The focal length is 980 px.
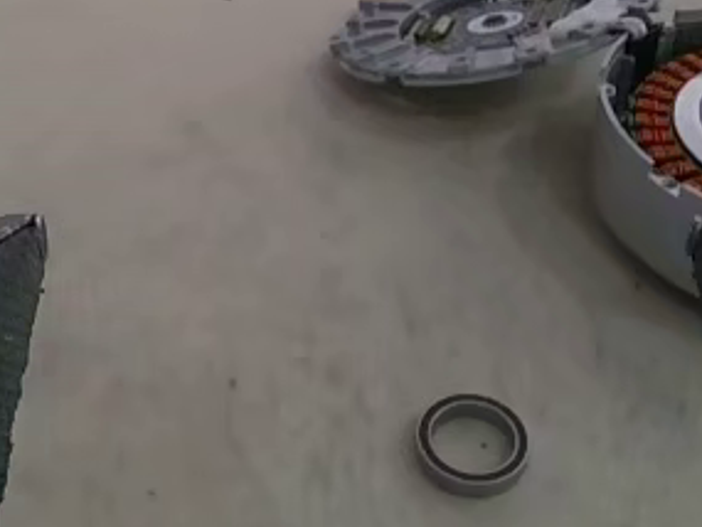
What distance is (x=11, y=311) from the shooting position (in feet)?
0.306

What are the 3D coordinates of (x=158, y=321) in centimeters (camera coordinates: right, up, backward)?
(-3.9, -1.2, -19.7)

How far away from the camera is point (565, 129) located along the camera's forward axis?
243 mm

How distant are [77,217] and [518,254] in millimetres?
99

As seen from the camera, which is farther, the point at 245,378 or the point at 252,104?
the point at 252,104

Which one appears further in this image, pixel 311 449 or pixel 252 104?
pixel 252 104

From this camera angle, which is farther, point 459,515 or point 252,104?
point 252,104

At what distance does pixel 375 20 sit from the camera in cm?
26.4

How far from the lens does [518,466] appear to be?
16.5cm

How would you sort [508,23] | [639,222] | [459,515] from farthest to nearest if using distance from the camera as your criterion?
[508,23] → [639,222] → [459,515]

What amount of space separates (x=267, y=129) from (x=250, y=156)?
0.037 feet

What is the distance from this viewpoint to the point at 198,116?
0.817 ft

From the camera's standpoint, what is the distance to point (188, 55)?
10.64 inches

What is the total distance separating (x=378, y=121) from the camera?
0.246 meters

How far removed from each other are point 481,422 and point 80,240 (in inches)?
3.84

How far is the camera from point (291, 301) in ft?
0.657

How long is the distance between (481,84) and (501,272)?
0.072m

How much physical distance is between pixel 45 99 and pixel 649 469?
0.175 meters

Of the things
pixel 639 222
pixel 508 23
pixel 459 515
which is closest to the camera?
pixel 459 515

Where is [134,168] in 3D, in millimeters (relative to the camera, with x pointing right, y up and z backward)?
(-53, 23, -234)

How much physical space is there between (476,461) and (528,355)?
1.06 inches

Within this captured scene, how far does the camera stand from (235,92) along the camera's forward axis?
256 mm

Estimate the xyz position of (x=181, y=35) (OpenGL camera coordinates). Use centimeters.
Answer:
(-5.0, 6.6, -27.8)
